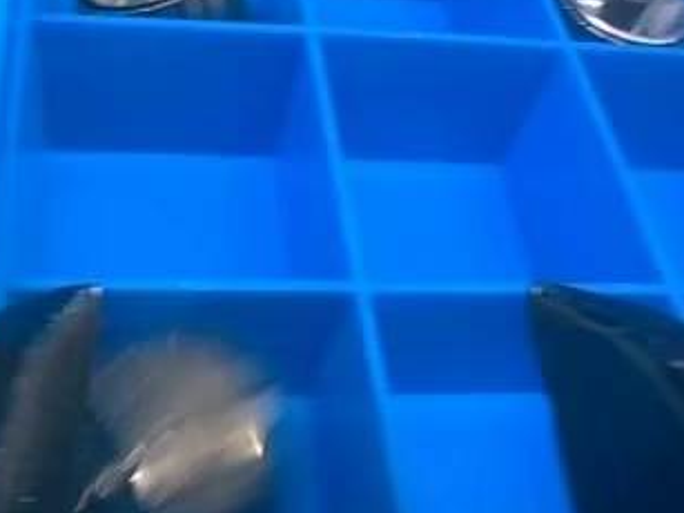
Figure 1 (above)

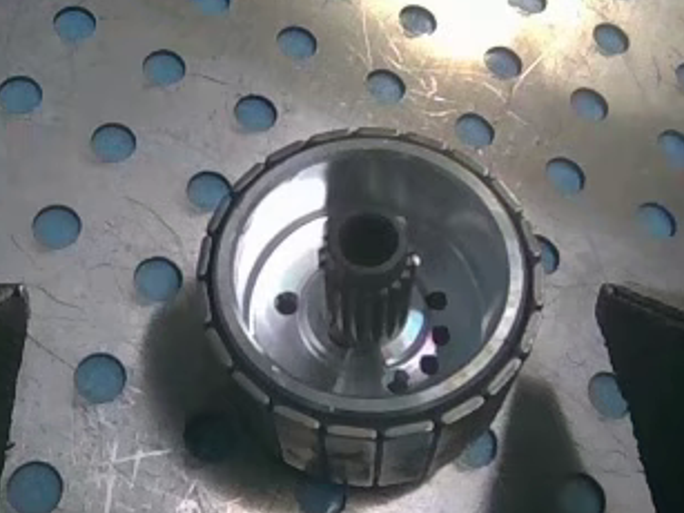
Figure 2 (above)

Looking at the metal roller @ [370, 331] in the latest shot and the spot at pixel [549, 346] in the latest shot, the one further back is the spot at pixel [549, 346] in the latest shot.
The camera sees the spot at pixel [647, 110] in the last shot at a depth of 0.15 m.
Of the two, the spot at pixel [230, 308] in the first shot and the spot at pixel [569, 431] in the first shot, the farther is the spot at pixel [230, 308] in the first shot.
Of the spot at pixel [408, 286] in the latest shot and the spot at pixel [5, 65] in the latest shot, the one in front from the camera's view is the spot at pixel [408, 286] in the latest shot.
